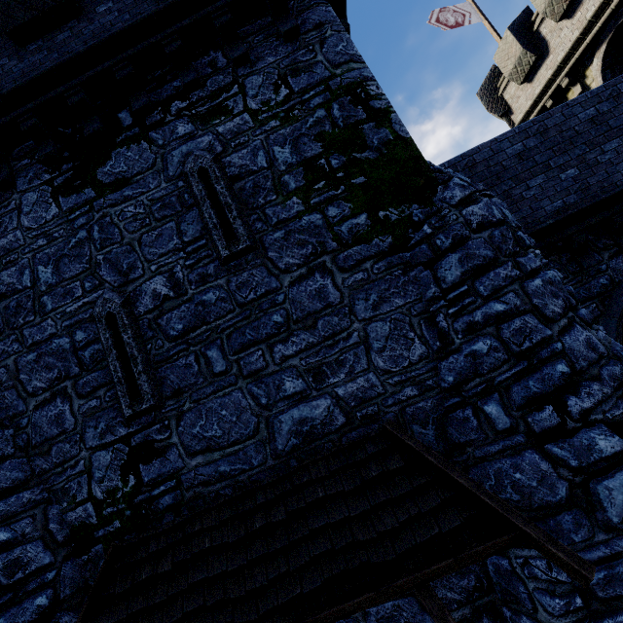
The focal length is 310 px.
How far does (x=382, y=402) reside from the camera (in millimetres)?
4422

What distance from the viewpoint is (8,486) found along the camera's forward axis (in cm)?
471

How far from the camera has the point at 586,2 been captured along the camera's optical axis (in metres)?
10.3

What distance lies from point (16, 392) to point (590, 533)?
822cm

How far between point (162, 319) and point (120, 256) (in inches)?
55.8

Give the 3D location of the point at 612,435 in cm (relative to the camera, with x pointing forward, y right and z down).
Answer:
(350, 339, 139)

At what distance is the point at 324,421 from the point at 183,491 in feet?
7.63

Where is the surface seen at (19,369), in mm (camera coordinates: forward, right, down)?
(5266, -4928, 979)

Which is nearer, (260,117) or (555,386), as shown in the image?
(555,386)

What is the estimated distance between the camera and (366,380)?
177 inches

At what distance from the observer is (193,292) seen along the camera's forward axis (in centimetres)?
508

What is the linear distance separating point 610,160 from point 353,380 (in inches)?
327

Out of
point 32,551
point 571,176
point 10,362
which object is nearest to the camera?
point 32,551

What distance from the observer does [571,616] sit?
3.26 metres

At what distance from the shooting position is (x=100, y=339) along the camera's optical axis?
5109 millimetres

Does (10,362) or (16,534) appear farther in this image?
(10,362)

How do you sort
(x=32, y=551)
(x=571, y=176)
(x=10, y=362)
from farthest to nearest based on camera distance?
(x=571, y=176) > (x=10, y=362) > (x=32, y=551)

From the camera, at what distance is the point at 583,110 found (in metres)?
7.56

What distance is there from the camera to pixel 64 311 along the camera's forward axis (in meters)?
5.34

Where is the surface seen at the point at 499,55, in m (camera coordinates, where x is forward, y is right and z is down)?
(13.57, 8.21, -11.13)

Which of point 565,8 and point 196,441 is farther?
point 565,8

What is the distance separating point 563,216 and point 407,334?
5.68 meters

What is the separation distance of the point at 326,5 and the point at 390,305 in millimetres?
5762
